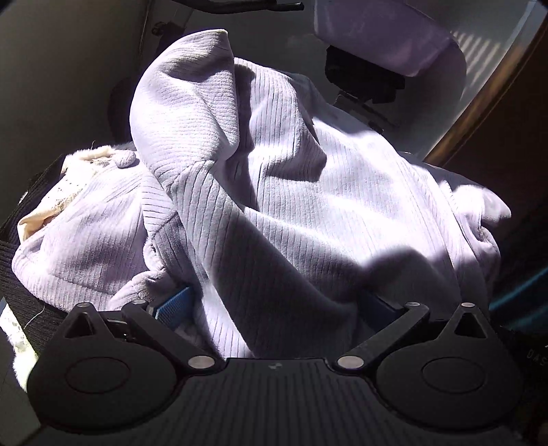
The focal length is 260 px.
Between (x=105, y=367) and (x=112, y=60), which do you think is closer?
(x=105, y=367)

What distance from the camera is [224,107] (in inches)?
6.09

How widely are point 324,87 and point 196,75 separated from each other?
99.1cm

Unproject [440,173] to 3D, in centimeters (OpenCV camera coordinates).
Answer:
(18.9, -5.5, 23.4)

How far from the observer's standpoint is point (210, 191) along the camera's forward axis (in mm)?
107

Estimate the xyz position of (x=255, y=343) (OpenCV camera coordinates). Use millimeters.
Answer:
(-6, 49, 98)

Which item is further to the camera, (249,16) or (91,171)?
(249,16)

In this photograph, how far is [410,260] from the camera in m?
0.137

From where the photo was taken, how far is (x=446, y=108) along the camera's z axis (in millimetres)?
424

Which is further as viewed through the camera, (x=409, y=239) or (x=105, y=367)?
(x=409, y=239)

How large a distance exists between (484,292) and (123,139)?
1.119m

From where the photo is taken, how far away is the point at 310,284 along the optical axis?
11.3cm

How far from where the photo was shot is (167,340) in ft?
0.223

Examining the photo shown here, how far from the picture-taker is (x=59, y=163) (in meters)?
0.293

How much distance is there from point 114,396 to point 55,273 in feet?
0.386

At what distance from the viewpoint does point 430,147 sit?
456mm

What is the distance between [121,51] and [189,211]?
1122mm
